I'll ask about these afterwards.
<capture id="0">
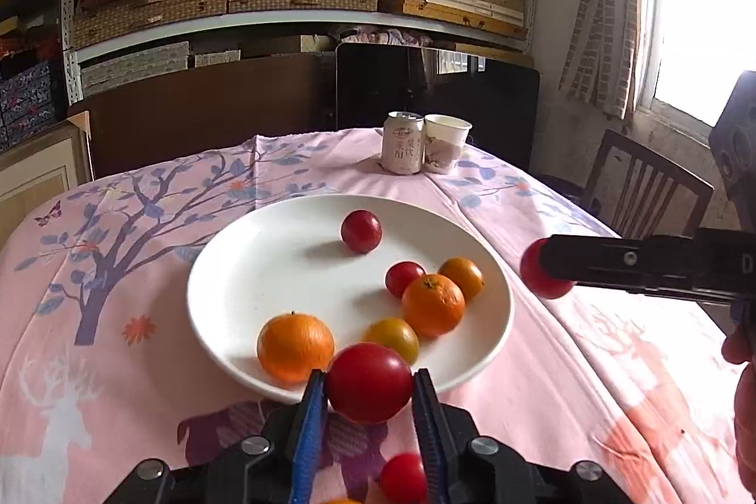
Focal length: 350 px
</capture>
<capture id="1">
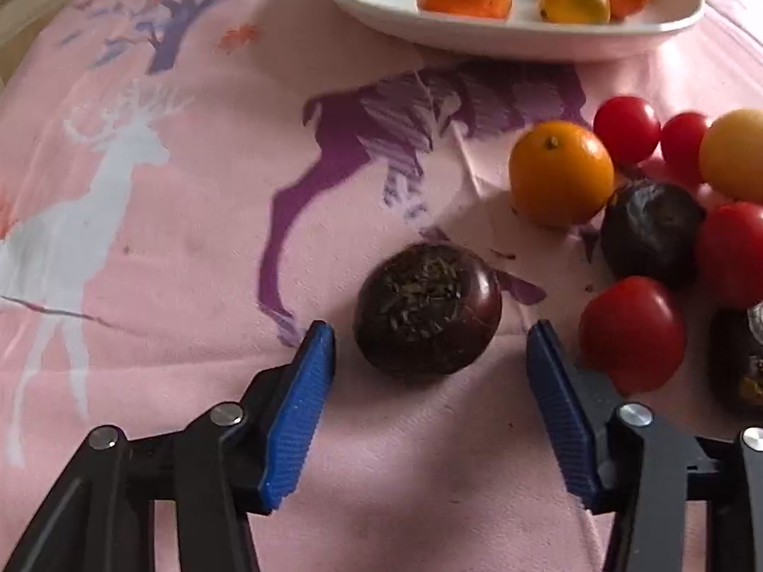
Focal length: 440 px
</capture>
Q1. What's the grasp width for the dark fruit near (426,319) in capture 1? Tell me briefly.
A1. The physical width of the dark fruit near (426,319) in capture 1 comes out to 4.0 cm.

